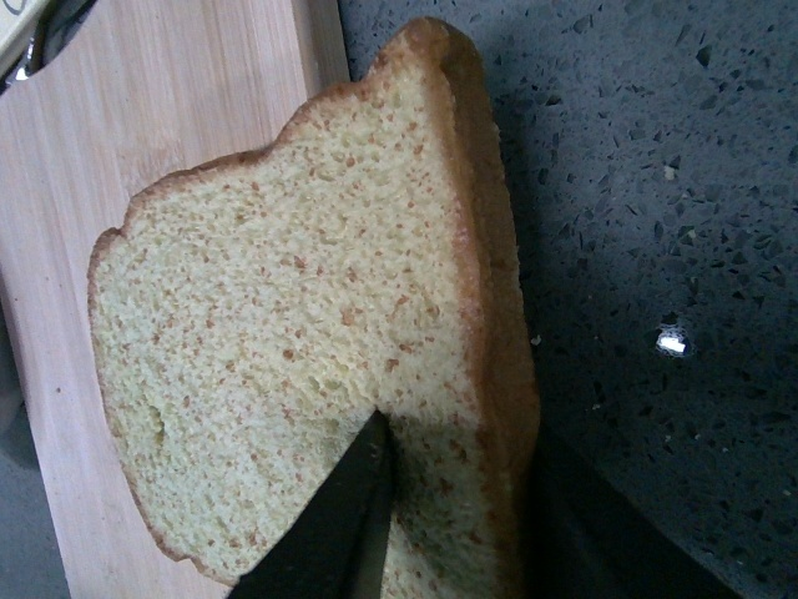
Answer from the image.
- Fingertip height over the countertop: 0.8 inches.
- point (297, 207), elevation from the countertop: 1.3 inches.
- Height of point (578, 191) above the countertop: 0.0 inches.
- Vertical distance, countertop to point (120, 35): 0.6 inches.
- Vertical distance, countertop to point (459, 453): 1.4 inches.
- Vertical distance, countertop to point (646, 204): 0.0 inches.
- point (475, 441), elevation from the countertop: 1.4 inches.
